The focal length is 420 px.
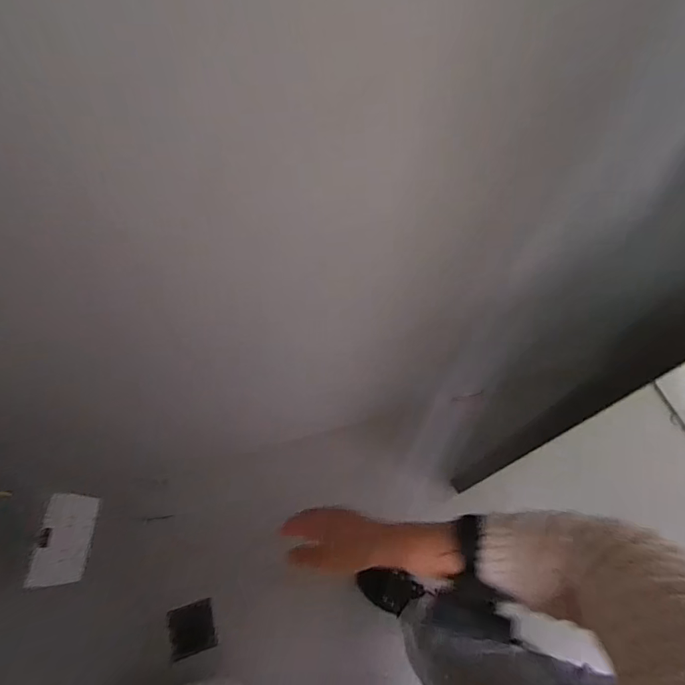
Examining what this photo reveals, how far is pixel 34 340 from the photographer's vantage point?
0.524m

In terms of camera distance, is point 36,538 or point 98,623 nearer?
point 36,538

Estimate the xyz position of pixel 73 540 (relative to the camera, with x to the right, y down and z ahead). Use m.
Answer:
(-0.394, 0.291, 0.609)

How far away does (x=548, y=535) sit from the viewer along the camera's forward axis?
340 mm

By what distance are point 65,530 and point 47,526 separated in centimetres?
3.4

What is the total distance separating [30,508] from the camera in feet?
1.795

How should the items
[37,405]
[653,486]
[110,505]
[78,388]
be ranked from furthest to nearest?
[653,486] → [110,505] → [78,388] → [37,405]

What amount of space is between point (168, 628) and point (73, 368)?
66.8cm

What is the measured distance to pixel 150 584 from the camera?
0.879m

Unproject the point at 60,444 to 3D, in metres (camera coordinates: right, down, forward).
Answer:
(-0.411, 0.149, 0.606)

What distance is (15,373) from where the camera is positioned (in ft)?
1.623

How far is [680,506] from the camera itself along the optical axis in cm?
105.6

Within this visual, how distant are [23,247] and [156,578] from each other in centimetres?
74.3

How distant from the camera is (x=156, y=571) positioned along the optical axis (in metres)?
0.890

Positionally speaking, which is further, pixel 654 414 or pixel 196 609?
pixel 654 414

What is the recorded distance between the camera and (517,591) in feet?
1.139

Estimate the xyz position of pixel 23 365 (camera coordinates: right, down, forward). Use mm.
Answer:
(-389, 28, 507)

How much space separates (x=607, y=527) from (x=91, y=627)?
0.914 metres

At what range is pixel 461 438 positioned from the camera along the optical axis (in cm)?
108.3

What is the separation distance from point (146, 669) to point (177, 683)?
0.084 m

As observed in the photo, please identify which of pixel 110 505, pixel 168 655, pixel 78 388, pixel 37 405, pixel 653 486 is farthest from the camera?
pixel 653 486

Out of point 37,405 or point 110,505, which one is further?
point 110,505

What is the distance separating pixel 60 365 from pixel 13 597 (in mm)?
299
